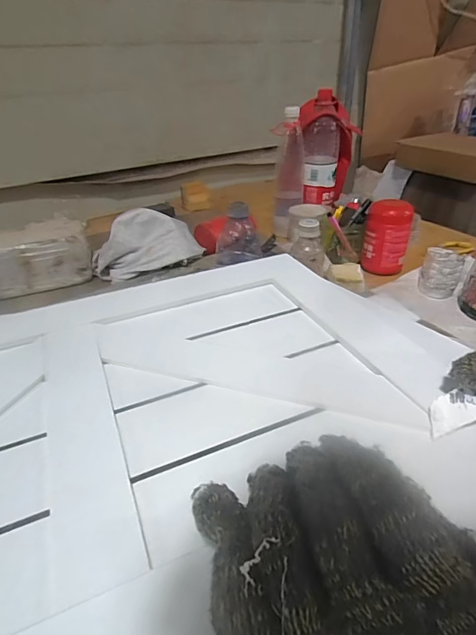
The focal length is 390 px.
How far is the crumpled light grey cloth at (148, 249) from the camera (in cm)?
74.7
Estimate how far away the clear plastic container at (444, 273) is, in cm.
70.9
